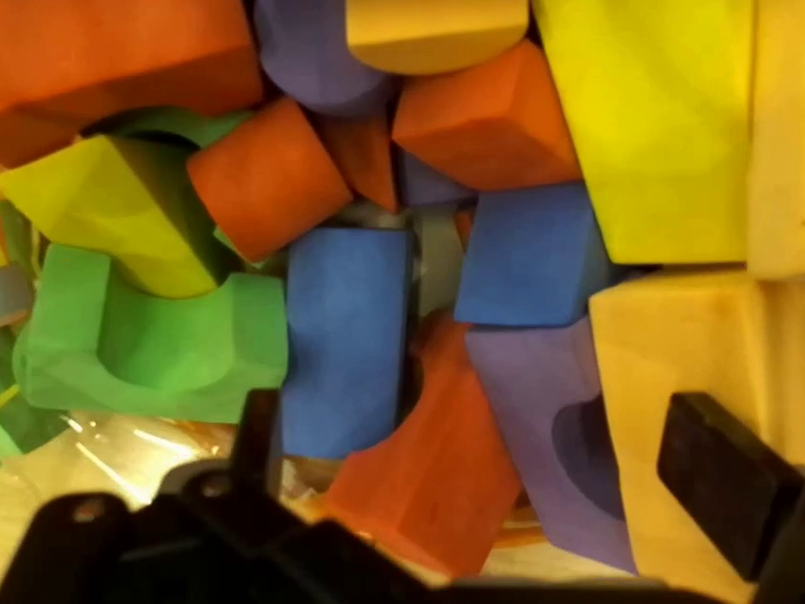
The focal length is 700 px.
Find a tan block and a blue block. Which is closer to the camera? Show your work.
Tan block: at (689, 340), depth ≈ 15.1 cm
Blue block: at (345, 343), depth ≈ 20.3 cm
Compare the depths: 15.1 < 20.3
Closer: tan block
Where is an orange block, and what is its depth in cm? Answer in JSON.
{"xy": [434, 469], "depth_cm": 19.2}
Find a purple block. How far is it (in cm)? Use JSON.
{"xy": [543, 426], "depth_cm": 18.8}
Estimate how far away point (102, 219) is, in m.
0.204
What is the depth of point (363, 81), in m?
0.163
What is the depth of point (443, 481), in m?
0.194
